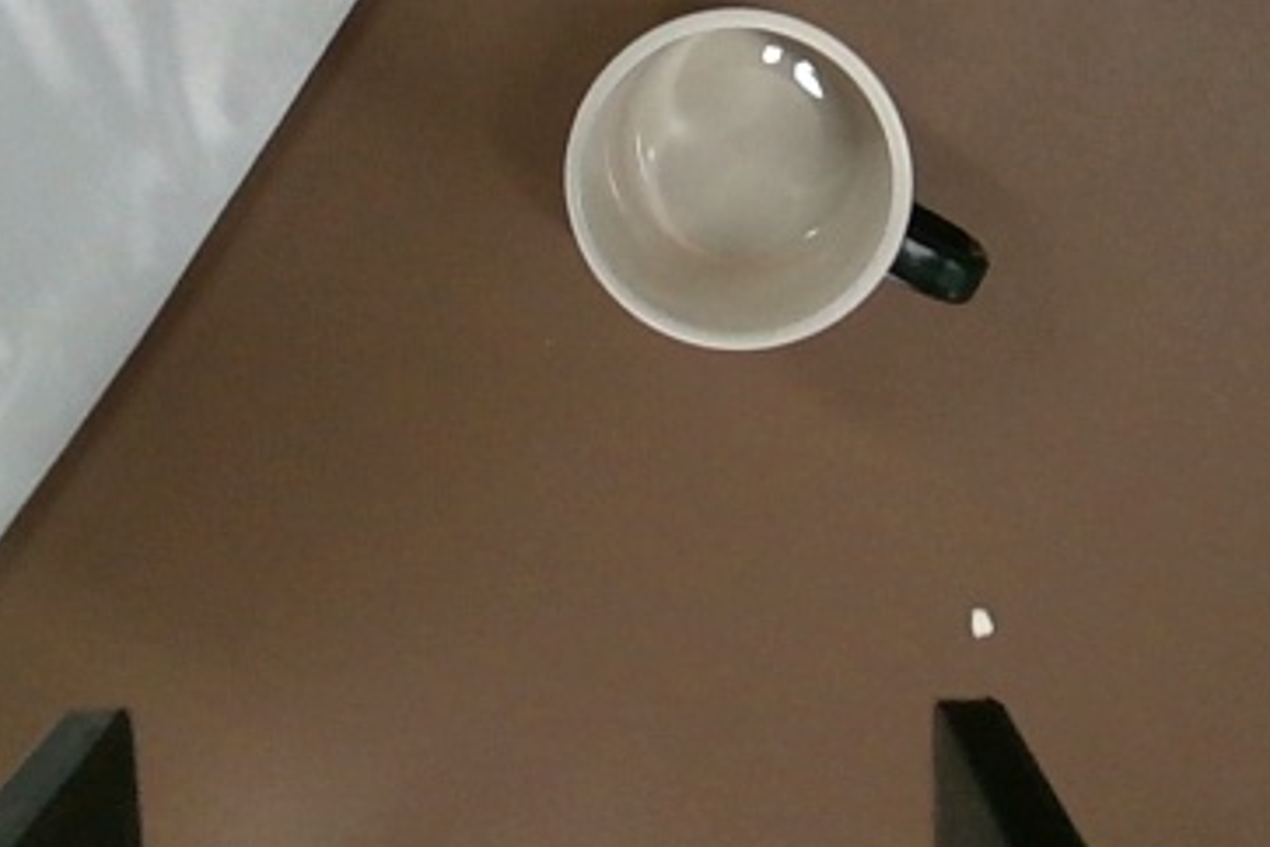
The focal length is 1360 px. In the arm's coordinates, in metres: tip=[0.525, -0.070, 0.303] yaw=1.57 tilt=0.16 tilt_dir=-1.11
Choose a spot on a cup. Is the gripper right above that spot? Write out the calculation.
Cup: pixel (739, 169)
Going straight down, the gripper lands at: (715, 239)
Gap right in the image: about 0.008 m
Gap up in the image: about 0.023 m
Image right, in the arm's axes = (cos(yaw), sin(yaw)) = (cos(1.57), sin(1.57)) = (0.001, 1.000)
Image up, in the arm's axes = (-sin(yaw), cos(yaw)) = (-1.000, 0.001)
Move = gap right * image right + gap up * image up = 0.008 * (0.001, 1.000) + 0.023 * (-1.000, 0.001) = (-0.023, 0.008) m
Target = tip + move = (0.525, -0.070) + (-0.023, 0.008) = (0.502, -0.062) m
Length of the move = sqrt((-0.023)^2 + 0.008^2) = 0.024 m
Lined up (within 0.02 m)? 0.024 >= 0.02, so no
